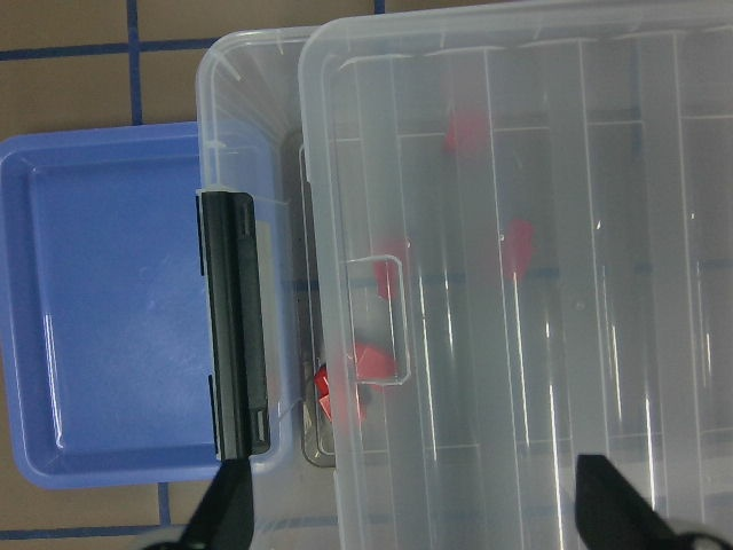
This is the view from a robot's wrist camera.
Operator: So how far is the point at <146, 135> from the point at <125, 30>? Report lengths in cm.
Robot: 11.4
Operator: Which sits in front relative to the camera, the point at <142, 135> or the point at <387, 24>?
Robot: point at <387, 24>
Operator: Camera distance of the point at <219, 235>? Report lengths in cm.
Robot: 34.0
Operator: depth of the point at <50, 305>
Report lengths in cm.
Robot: 51.8
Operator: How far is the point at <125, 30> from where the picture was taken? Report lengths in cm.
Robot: 51.1
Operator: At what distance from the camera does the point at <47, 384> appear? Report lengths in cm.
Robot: 51.9
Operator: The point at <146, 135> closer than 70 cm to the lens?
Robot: Yes.
